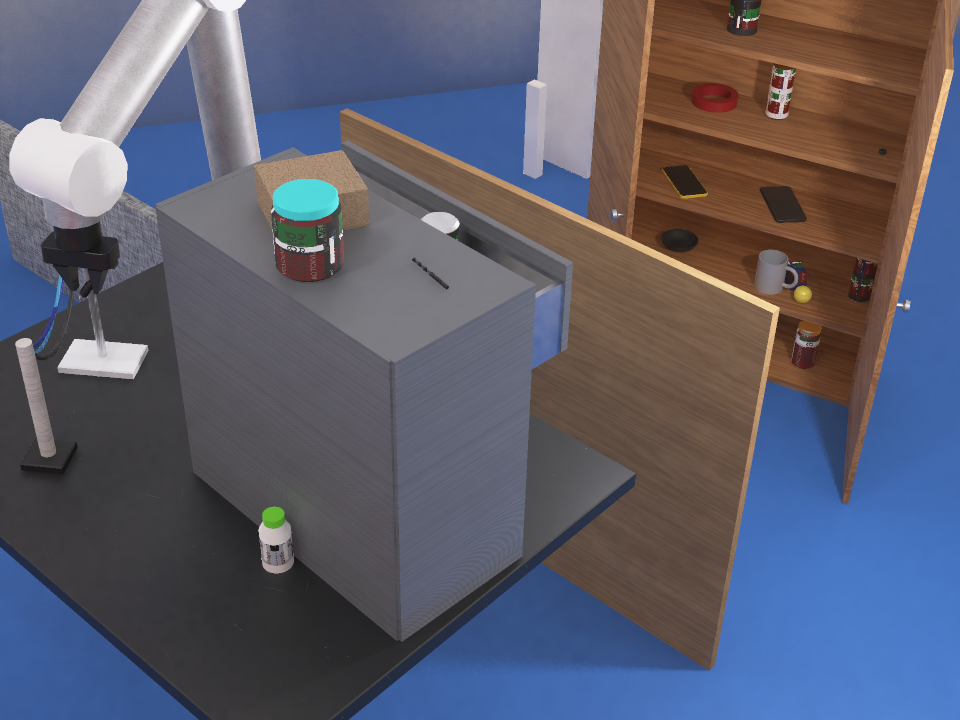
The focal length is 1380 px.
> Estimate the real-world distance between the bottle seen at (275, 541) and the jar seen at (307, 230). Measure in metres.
0.49 metres.
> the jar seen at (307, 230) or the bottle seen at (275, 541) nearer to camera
The jar.
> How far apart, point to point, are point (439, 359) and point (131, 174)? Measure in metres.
2.92 metres.
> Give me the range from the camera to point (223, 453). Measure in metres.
1.98 metres.
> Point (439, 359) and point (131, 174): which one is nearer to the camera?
Point (439, 359).
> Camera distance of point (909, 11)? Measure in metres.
3.04 metres.
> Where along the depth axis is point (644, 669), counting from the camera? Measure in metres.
2.74 metres.
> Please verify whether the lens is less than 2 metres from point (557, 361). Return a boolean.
False
